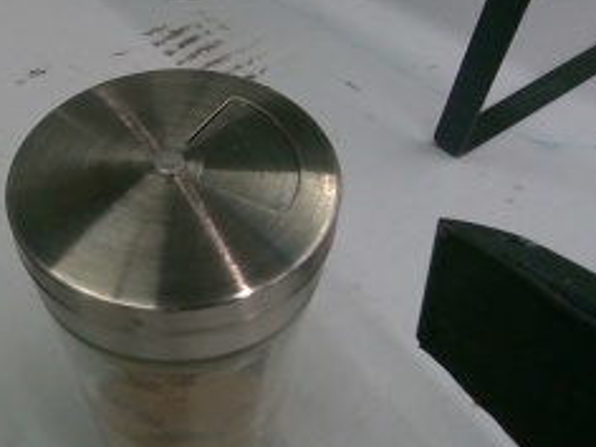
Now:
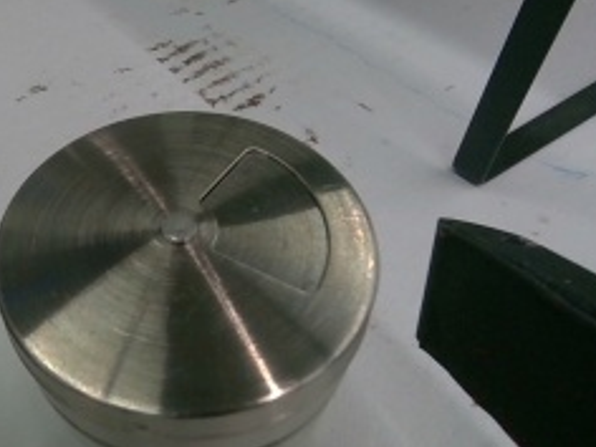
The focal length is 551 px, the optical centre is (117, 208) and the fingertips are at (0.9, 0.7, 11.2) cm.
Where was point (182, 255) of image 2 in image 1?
[171, 185]
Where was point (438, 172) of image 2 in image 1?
[420, 145]
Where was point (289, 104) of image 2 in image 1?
[278, 84]
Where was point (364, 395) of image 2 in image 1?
[345, 348]
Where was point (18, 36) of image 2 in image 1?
[17, 23]
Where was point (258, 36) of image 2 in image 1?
[250, 20]
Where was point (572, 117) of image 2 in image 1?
[547, 92]
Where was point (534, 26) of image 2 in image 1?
[502, 8]
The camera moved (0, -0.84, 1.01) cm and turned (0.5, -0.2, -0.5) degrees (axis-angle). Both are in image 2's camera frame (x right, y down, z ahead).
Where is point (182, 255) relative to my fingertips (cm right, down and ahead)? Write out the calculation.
In image 1: (171, 185)
Lens distortion: small
Without the rotation = (171, 185) rotated by (-0.5, 0.2, 0.5) degrees = (173, 190)
Disparity in y = 190 − 255 = -65 px
Pixels from centre = 190 − 208 = -18 px
Depth = (focal length × move down − pixels from centre × move ahead) / disparity = (551 × (-0.84) − (-18) × 1.01) / (-65) = (-462.84 − (-18.18)) / (-65) = -444.66 / (-65) = 6.8 cm
Right of the camera = (x − centre x) × depth / focal length = (182 − 117) × 6.8 / 551 = 0.8 cm
Down from the camera = (y − centre y) × depth / focal length = (255 − 208) × 6.8 / 551 = 0.6 cm
Offset = (right, down, depth) − fingertips = (0.8, 0.6, 6.8) − (0.9, 0.7, 11.2) = (-0.1, -0.1, -4.4) cm
Between the fingers? maybe
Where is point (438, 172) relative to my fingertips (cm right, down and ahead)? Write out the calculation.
In image 1: (420, 145)
Lens distortion: small
Without the rotation = (420, 145) rotated by (-0.5, 0.2, 0.5) degrees = (423, 152)
Disparity in y = 152 − 172 = -20 px
Pixels from centre = 152 − 208 = -56 px
Depth = (focal length × move down − pixels from centre × move ahead) / disparity = (551 × (-0.84) − (-56) × 1.01) / (-20) = (-462.84 − (-56.56)) / (-20) = -406.28 / (-20) = 20.3 cm
Right of the camera = (x − centre x) × depth / focal length = (438 − 117) × 20.3 / 551 = 11.8 cm
Down from the camera = (y − centre y) × depth / focal length = (172 − 208) × 20.3 / 551 = -1.3 cm
Offset = (right, down, depth) − fingertips = (11.8, -1.3, 20.3) − (0.9, 0.7, 11.2) = (10.9, -2.0, 9.1) cm
Between the fingers? no
